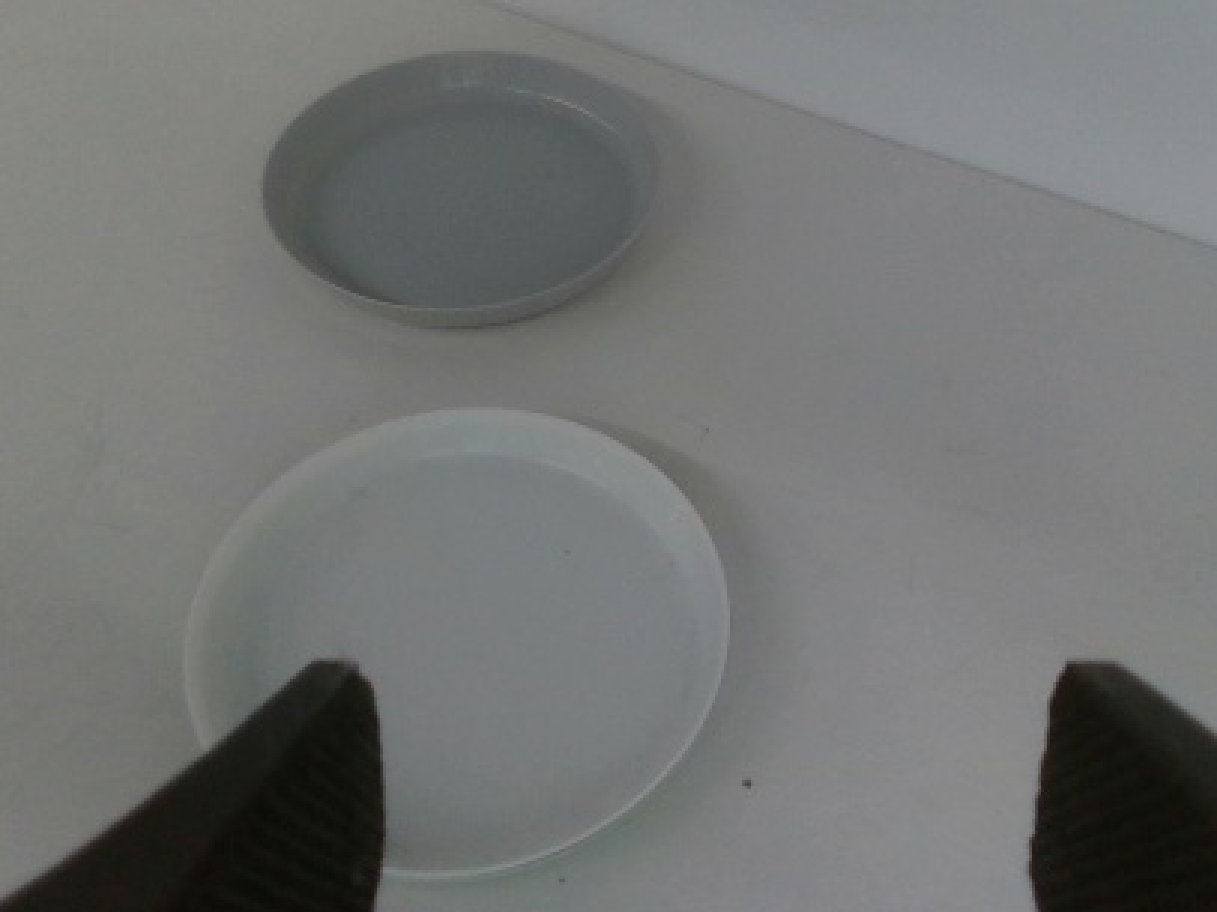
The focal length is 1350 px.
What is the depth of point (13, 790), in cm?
46.6
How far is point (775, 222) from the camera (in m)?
0.646
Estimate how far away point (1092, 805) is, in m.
0.106
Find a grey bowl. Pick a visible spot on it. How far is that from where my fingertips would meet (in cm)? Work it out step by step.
Where the fingertips would meet: at (721, 748), depth ≈ 11.9 cm
Grey bowl: at (456, 186), depth ≈ 66.3 cm
Forward = object depth − fingertip depth = 66.3 − 11.9 = 54.4 cm
Right of the fingertips ≈ -10.0 cm
Down from the fingertips ≈ -13.0 cm
Straight-line distance = √(forward² + right² + down²) = √(54.4² + (-10.0)² + (-13.0)²) = 56.8 cm
